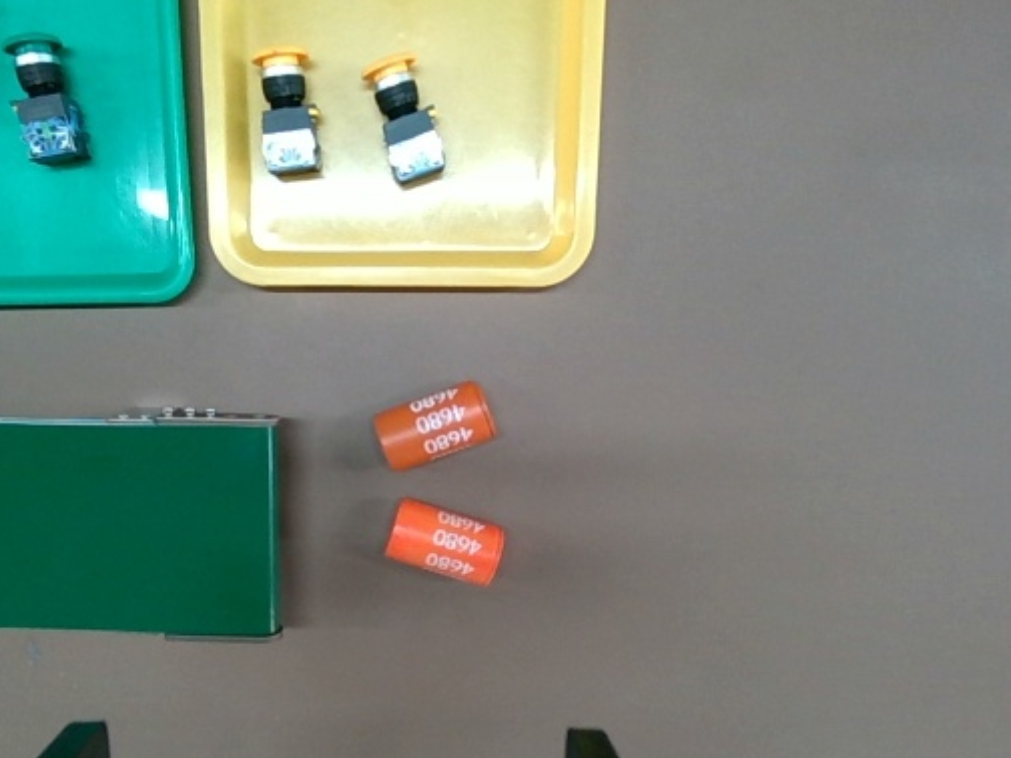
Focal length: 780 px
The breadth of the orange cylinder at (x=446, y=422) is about 4 centimetres.
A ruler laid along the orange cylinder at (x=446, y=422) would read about 8 centimetres.
